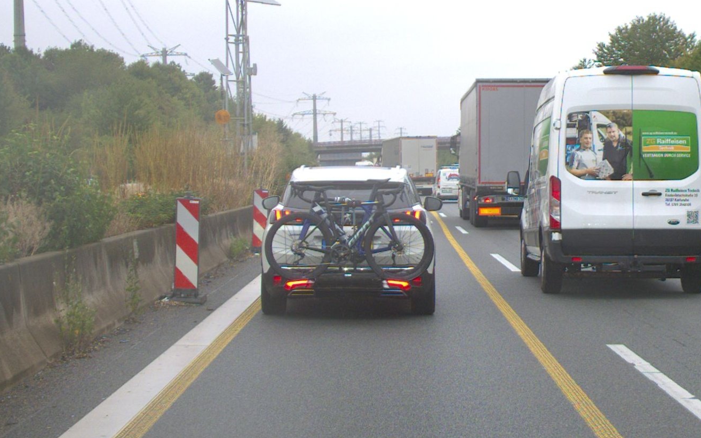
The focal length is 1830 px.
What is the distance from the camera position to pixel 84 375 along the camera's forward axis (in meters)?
13.4

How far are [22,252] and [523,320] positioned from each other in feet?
21.8

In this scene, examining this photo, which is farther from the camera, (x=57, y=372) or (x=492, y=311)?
(x=492, y=311)

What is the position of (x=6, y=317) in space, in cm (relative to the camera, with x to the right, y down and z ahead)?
(-242, 69, 1293)

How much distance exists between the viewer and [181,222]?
821 inches

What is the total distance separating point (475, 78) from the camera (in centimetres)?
4768

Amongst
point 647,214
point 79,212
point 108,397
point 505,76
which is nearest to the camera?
point 108,397

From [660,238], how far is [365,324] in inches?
189

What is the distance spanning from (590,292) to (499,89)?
25.0m

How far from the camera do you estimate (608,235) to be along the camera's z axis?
69.5 ft

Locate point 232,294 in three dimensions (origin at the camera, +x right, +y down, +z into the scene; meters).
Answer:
(-1.42, 0.90, 22.04)

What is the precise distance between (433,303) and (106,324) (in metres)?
3.90

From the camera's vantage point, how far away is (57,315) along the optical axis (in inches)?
583

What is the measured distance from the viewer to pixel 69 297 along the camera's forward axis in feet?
49.5

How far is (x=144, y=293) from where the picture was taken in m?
18.7

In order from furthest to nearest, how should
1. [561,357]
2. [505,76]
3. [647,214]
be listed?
1. [505,76]
2. [647,214]
3. [561,357]

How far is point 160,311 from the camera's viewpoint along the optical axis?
1832cm

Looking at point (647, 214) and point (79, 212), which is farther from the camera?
point (647, 214)

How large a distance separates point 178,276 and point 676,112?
20.3 feet

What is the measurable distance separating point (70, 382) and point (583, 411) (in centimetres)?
378

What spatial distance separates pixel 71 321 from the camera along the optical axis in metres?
14.8

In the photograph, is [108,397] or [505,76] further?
[505,76]

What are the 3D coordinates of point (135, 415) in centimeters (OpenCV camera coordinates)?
(-134, 122, 1145)
